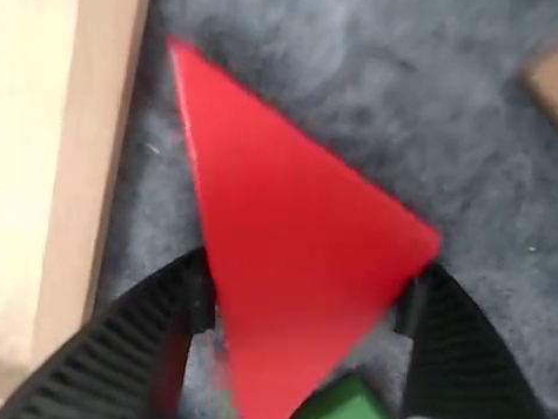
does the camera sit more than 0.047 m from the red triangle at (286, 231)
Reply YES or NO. YES
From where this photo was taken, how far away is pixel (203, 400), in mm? 133 mm
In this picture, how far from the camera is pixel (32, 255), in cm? 11.7 cm
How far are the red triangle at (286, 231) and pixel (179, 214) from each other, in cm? 2.5 cm
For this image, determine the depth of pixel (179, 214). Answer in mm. 114 mm
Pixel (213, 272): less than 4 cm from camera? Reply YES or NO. NO
